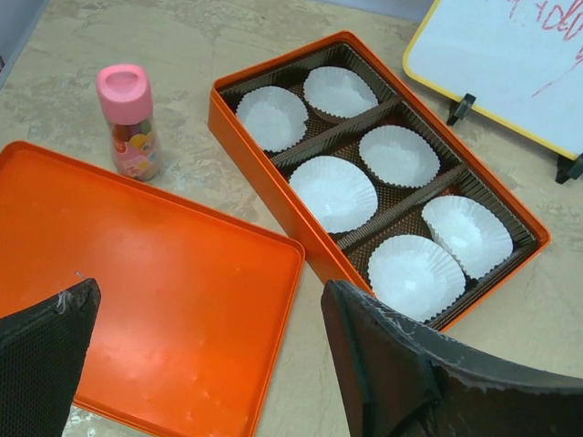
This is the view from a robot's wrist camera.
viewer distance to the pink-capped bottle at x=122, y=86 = 305 mm
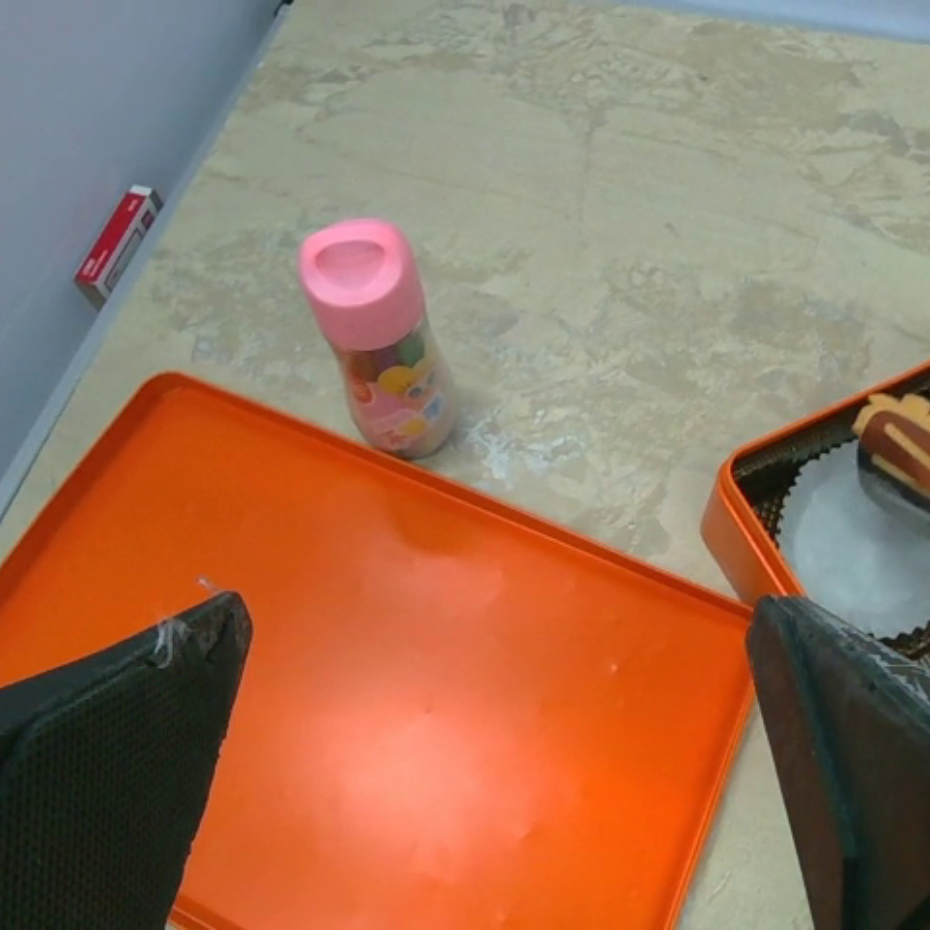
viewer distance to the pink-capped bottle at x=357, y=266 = 297 mm
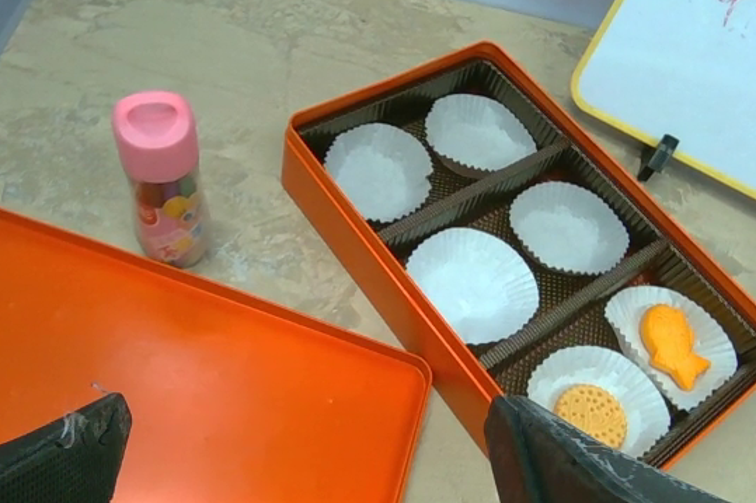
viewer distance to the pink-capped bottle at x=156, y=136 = 303 mm
